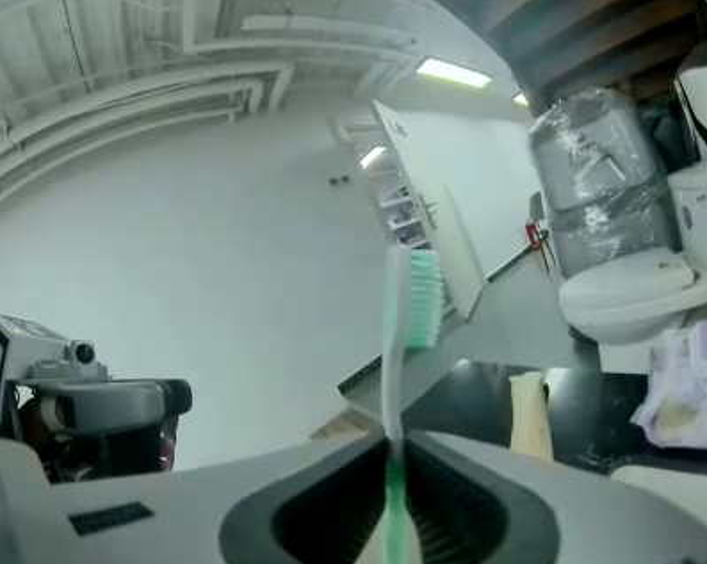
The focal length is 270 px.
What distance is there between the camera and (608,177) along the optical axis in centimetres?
72.1

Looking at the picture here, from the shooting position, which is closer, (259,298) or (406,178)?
(259,298)

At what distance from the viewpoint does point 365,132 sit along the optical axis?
2441 mm

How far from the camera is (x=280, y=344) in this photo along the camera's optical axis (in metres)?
1.77

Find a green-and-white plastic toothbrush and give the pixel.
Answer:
(392, 374)

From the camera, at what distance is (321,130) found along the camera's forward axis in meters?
2.17

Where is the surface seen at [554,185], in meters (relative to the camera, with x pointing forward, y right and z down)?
(0.932, 0.850, -0.432)

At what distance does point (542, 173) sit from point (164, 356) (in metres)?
2.21

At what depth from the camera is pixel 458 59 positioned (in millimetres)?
2435

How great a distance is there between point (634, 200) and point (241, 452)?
2.42 metres

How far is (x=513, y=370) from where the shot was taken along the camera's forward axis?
326mm

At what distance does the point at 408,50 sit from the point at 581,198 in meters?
2.11

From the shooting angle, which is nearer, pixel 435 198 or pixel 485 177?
pixel 435 198

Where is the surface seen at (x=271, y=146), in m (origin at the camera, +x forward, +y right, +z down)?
(1.963, -0.647, -1.033)

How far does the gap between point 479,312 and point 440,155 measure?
1.77 metres

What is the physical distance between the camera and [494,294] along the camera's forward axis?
2.69m

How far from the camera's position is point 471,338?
6.751 ft

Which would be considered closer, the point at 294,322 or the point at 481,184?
the point at 294,322
